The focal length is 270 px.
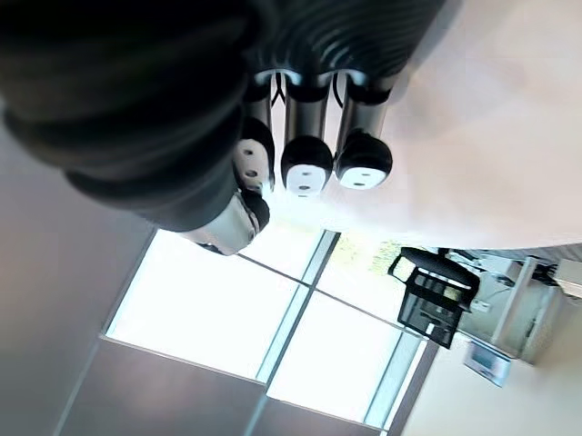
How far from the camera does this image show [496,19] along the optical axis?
9.2cm

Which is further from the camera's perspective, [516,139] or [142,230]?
[142,230]

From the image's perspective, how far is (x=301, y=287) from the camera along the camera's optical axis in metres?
2.30

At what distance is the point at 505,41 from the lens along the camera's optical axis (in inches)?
3.82

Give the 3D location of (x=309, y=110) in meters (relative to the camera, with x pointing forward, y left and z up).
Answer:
(0.092, -0.009, 0.040)

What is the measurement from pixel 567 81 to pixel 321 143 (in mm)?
95

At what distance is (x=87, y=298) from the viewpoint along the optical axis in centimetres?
177.1

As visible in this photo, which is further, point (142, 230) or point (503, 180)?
point (142, 230)

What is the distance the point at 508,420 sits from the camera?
6.408ft

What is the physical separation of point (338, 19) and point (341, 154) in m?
0.05

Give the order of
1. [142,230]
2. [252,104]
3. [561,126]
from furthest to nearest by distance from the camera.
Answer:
[142,230] > [561,126] > [252,104]

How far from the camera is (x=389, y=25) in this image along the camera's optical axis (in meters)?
0.06

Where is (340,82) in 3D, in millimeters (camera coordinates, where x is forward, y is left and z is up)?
(130, -27, 70)

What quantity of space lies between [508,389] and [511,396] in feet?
0.16

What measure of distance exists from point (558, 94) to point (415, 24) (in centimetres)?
8.6

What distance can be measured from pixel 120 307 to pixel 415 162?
2.15 metres

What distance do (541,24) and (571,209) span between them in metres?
0.11

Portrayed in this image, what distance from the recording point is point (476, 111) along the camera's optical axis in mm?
124

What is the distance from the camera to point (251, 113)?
91 millimetres

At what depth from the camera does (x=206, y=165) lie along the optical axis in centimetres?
6.1

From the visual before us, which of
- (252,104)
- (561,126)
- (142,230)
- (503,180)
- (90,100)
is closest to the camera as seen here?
(90,100)

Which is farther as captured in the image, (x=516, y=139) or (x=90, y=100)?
(x=516, y=139)

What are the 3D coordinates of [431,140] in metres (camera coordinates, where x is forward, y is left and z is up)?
(0.148, -0.080, 0.048)
